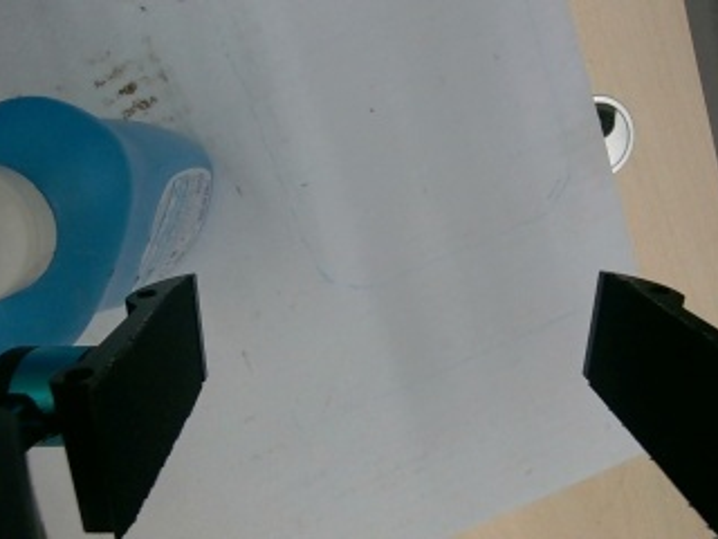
Let me know the depth of pixel <95, 252>. In centimetres, please.
13.4

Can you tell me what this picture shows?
Seen from above between two black gripper jaws, a blue container with a white cap stands on a marked, whitish sheet laid over a light wood-look table.

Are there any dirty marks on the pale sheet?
Yes, there are brownish smudges and specks on it.

How much more distant from the viewpoint is pixel <135, 32> than the bottle at pixel <122, 214> in centimetres?
12.8

closer to camera: pixel <221, 113> or pixel <409, 432>?
pixel <221, 113>

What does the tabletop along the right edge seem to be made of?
Light-coloured wood or wood laminate

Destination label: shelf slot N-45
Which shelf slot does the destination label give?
The label gives shelf slot N-45.

